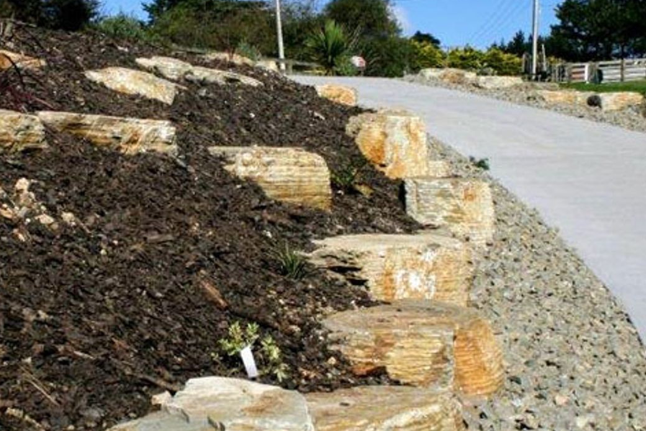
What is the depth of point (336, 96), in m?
9.734
